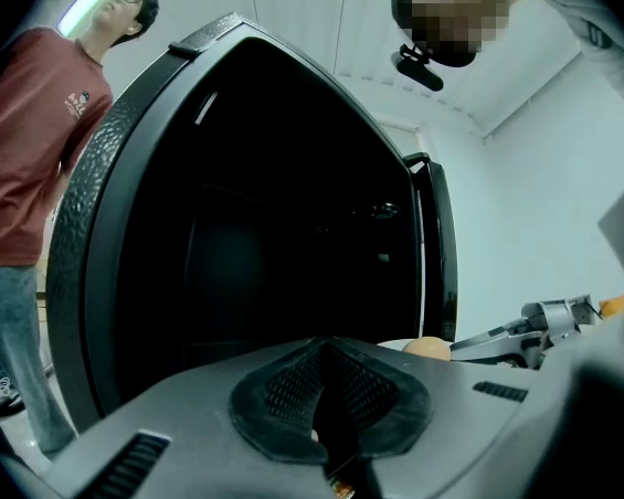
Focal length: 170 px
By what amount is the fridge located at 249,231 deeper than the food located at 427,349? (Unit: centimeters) 25.5 centimetres
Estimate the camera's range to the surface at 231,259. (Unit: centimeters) 34.5 centimetres
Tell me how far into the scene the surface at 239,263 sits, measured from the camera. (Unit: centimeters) 35.3 centimetres
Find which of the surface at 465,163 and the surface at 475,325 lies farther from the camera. The surface at 465,163
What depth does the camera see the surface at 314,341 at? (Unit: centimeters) 9.8 centimetres
